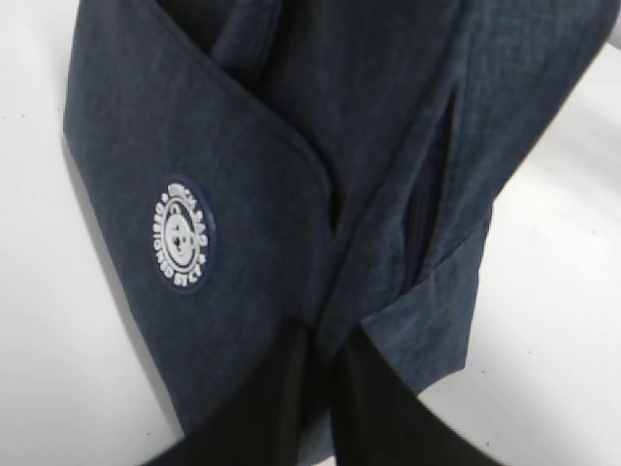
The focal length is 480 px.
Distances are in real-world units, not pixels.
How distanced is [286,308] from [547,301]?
219mm

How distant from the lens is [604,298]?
292mm

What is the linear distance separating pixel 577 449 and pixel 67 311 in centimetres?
22.4

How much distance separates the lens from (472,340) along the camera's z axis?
23.9cm

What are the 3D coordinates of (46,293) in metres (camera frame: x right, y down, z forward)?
(-0.108, 0.031, 0.196)

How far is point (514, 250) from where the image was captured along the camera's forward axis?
304mm

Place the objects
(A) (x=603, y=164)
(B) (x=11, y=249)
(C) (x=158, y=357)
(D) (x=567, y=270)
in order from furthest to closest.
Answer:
(A) (x=603, y=164) → (D) (x=567, y=270) → (B) (x=11, y=249) → (C) (x=158, y=357)

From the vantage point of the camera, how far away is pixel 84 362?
180 mm

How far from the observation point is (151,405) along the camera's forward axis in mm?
175

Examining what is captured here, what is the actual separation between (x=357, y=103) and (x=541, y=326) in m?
0.222

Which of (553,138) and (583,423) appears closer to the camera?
(583,423)

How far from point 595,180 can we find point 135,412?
0.390 metres

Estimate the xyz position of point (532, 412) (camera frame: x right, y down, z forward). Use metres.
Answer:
(0.100, 0.088, 0.218)

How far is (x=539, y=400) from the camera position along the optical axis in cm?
22.4

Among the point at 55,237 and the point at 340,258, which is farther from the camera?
the point at 55,237

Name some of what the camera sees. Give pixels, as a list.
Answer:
- white round logo (181, 235)

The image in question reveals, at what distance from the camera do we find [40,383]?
0.558ft

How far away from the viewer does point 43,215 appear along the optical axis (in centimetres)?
22.5
